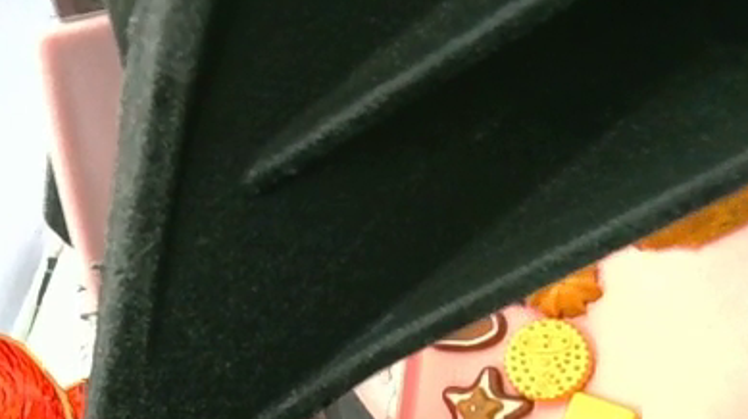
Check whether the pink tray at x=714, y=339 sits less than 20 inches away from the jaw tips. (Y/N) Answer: Y
